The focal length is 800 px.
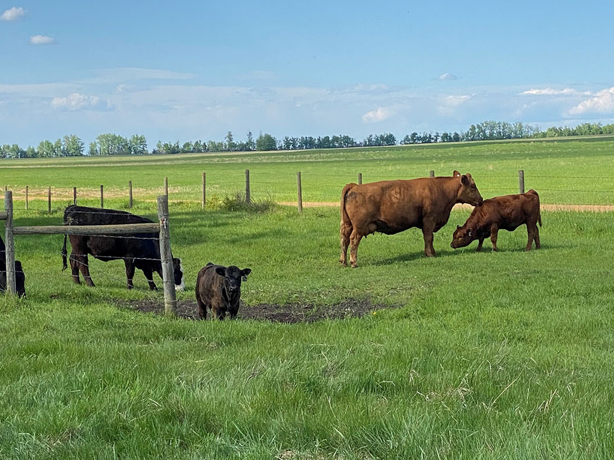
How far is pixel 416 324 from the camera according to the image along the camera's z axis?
32.4 ft

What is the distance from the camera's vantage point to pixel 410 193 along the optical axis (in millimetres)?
19230

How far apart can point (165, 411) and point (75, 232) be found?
23.3 feet

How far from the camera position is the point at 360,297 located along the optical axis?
1360 centimetres

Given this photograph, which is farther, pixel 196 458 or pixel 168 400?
pixel 168 400

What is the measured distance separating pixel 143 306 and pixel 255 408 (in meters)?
8.15

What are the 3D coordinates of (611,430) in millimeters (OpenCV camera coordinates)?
(1714, 1128, 4481)

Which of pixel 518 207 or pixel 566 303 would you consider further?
pixel 518 207

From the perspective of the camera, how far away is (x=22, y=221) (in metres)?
30.2

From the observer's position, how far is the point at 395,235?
893 inches

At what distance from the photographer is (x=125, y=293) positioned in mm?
14319

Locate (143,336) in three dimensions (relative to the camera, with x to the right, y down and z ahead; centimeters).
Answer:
(-181, 118, 888)

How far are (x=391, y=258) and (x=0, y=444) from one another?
14824mm

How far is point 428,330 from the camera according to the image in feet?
30.0

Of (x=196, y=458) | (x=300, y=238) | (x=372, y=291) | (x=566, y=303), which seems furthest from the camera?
(x=300, y=238)

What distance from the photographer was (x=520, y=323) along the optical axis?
32.2 ft

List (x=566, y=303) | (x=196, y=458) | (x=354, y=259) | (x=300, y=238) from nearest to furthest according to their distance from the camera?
(x=196, y=458) < (x=566, y=303) < (x=354, y=259) < (x=300, y=238)

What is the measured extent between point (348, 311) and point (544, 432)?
7931 mm

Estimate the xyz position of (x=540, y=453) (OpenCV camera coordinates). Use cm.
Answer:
(119, 114, 406)

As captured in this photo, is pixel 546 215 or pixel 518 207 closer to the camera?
pixel 518 207

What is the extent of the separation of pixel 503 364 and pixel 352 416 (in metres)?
2.19

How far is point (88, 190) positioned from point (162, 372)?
2377 inches

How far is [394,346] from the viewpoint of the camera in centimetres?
747
